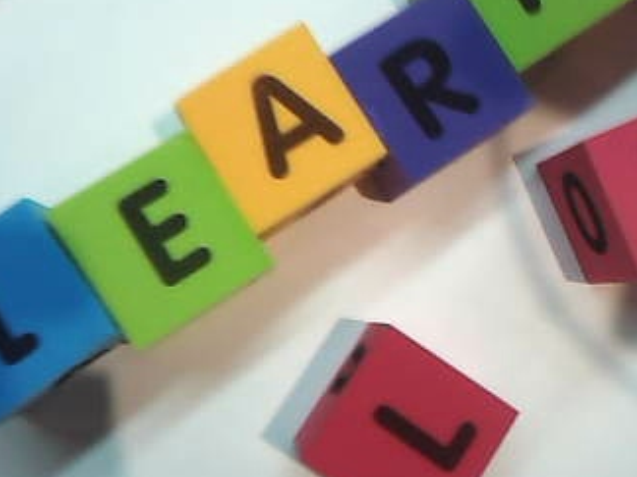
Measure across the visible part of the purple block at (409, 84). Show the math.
Real size ≈ 4.8 cm
Edges: (374, 30), (455, 155)
Apparent size = √((455 - 374)² + (155 - 30)²) = 149 px
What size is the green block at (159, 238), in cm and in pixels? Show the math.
Real size ≈ 5.0 cm
Edges: (115, 171), (206, 309)
Apparent size = √((206 - 115)² + (309 - 171)²) = 165 px
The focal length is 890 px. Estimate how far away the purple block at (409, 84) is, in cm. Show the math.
Depth = focal length · real size / apparent size = 890 · 4.8 / 149 = 28.7 cm
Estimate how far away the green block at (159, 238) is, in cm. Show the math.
Depth = focal length · real size / apparent size = 890 · 5.0 / 165 = 27.0 cm
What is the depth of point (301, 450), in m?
0.277
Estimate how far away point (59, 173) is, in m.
0.319
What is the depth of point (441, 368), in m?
0.281
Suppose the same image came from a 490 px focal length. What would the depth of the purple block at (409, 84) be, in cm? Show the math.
Depth = focal length · real size / apparent size = 490 · 4.8 / 149 = 15.8 cm
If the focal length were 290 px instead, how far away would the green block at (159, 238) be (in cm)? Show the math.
Depth = focal length · real size / apparent size = 290 · 5.0 / 165 = 8.8 cm
